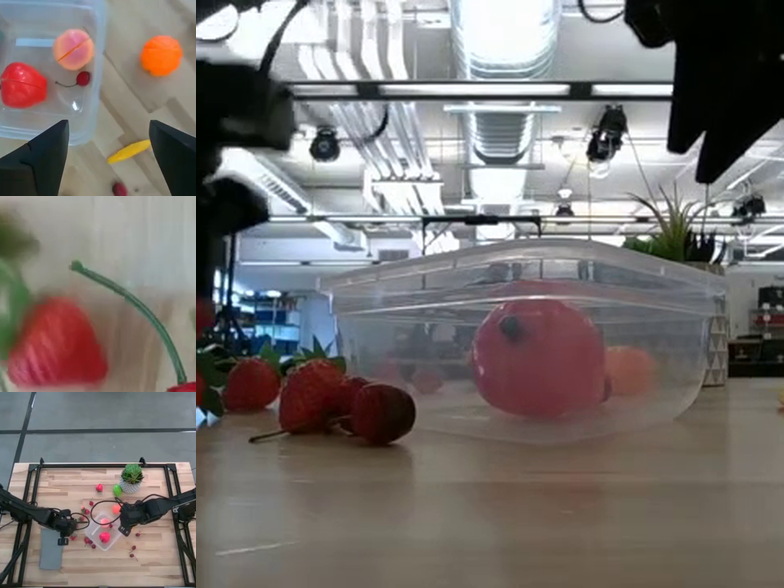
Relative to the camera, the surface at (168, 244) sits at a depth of sixteen centimetres.
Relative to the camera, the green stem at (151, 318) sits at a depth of sixteen centimetres.
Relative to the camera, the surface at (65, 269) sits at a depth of sixteen centimetres.
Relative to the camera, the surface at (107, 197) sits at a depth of sixteen centimetres.
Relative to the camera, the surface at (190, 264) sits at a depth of sixteen centimetres.
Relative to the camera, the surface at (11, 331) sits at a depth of fourteen centimetres.
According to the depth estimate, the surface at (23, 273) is sixteen centimetres from the camera.
